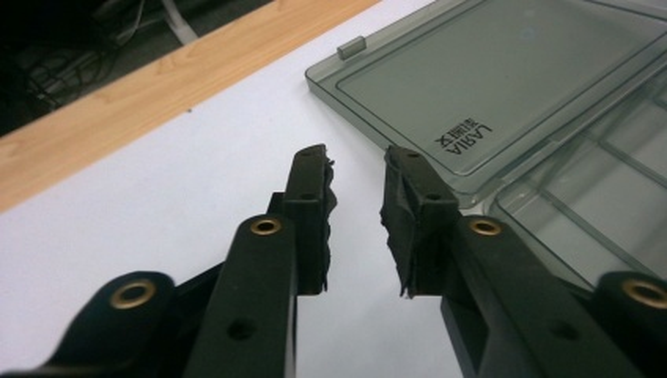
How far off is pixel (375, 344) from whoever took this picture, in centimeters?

Maybe 14.3 cm.

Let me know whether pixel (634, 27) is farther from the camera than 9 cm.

yes

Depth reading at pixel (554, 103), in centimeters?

It's 19.7 cm away.

